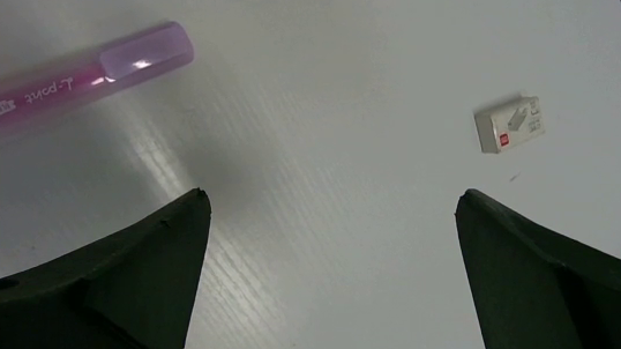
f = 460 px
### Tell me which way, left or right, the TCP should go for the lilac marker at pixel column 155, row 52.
left

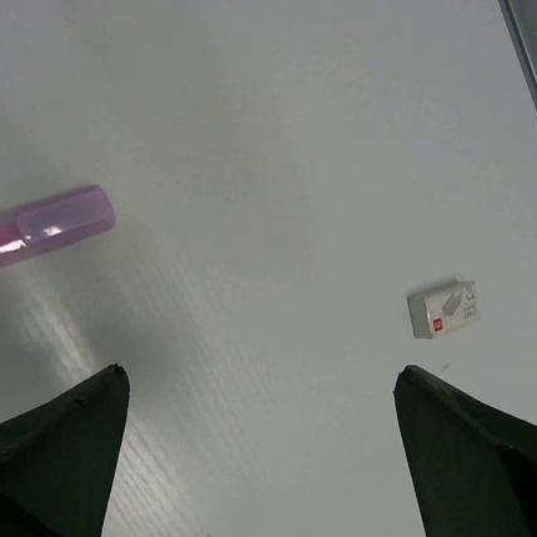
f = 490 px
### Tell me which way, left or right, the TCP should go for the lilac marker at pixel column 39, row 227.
left

